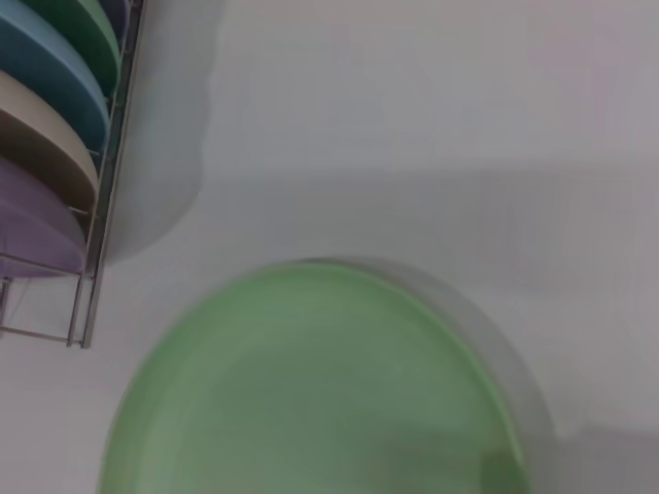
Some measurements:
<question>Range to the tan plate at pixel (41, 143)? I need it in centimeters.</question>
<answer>29.5</answer>
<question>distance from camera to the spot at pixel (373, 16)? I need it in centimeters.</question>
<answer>32.4</answer>
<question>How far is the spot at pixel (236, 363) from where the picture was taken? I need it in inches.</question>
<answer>11.7</answer>
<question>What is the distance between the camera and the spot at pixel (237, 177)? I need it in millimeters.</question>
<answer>337</answer>
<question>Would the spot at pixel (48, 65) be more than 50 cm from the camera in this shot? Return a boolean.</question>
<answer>False</answer>
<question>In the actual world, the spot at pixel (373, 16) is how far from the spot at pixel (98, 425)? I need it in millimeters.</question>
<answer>260</answer>
